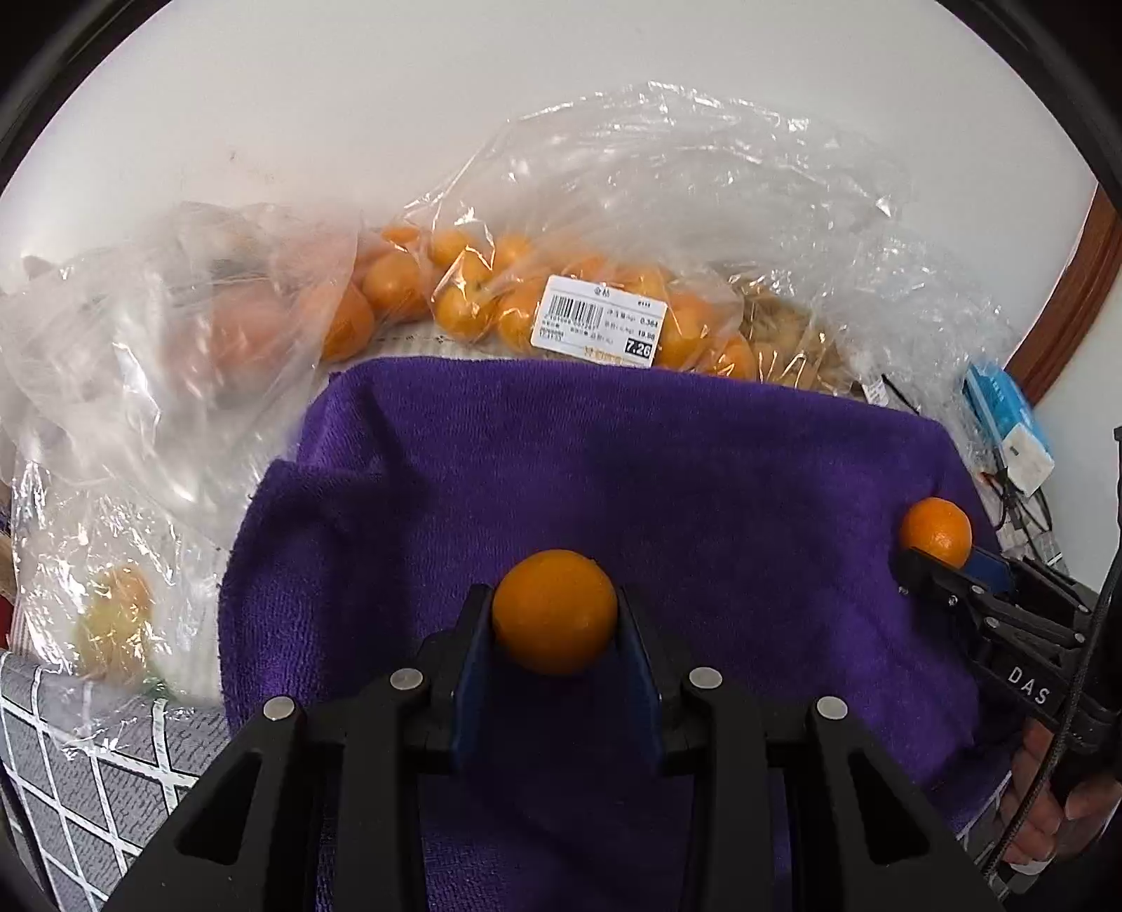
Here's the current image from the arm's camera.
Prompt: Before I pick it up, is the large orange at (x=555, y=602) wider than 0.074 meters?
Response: no

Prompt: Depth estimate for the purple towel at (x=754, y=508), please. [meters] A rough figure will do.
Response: 0.17 meters

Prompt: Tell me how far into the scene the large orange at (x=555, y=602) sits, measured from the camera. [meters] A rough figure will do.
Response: 0.10 meters

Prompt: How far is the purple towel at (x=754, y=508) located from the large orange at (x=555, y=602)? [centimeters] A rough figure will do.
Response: 11 centimeters

